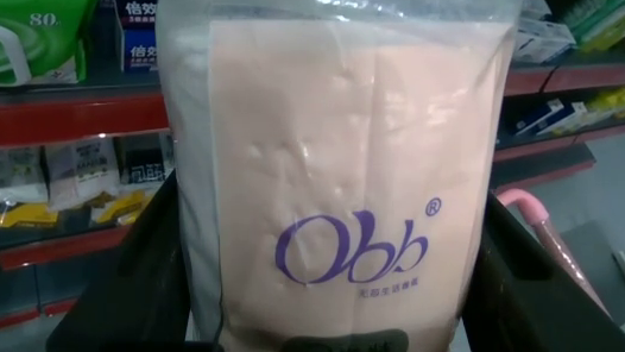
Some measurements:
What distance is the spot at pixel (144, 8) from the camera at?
It's about 30.9 cm away.

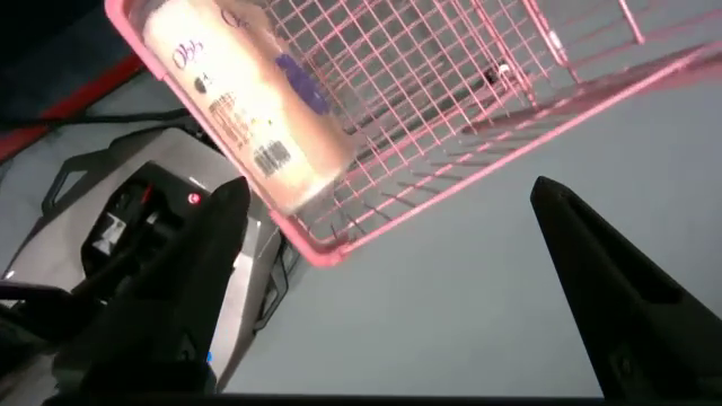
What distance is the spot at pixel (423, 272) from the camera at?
It's about 104.1 cm away.

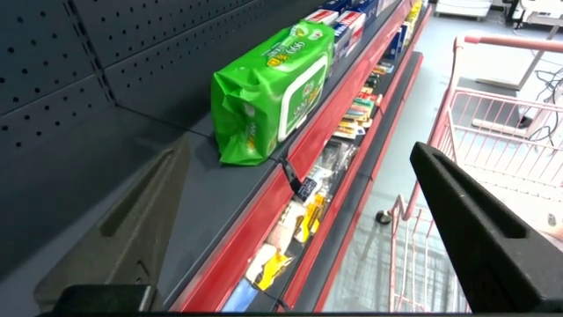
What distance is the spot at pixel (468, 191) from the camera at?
It's about 9.9 cm away.

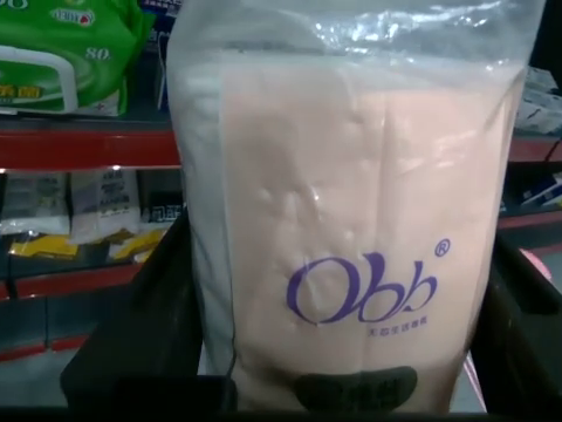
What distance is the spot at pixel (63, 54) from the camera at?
It's about 27.1 cm away.

